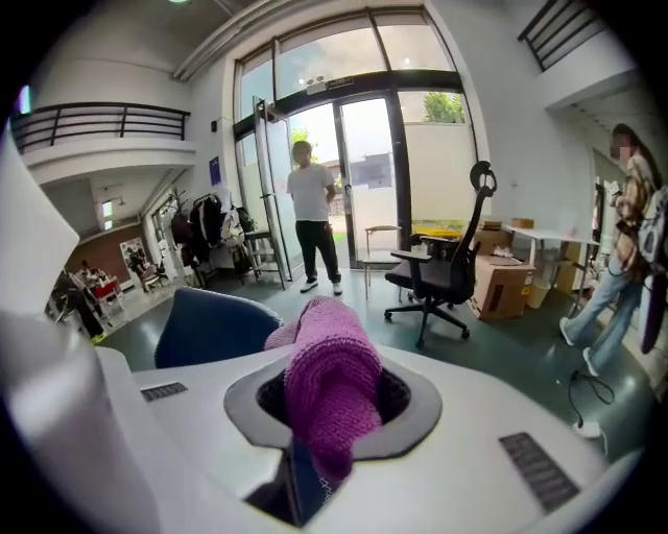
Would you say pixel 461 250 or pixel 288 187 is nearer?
pixel 461 250

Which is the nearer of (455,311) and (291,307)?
(455,311)

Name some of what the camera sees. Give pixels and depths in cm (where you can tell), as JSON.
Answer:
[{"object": "person", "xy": [313, 215], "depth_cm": 149.9}, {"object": "cloth", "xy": [330, 387]}]

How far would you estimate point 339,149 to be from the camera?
5.845 ft

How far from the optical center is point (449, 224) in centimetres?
174.5

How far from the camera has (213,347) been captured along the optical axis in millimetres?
174

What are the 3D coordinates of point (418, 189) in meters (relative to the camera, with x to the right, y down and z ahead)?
(1.013, -0.943, 1.721)

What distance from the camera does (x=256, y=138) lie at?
1.374m

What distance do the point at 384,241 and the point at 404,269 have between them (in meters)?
1.059

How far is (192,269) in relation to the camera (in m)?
2.180

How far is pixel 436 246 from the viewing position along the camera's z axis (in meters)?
1.210

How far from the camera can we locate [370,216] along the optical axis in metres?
2.029

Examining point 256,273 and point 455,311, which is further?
point 256,273

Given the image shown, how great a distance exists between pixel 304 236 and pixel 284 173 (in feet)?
3.383

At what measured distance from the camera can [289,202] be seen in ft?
6.721

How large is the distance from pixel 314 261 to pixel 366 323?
94.1cm

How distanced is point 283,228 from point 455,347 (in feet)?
6.863

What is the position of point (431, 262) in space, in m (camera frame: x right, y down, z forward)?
(0.763, -0.019, 1.152)
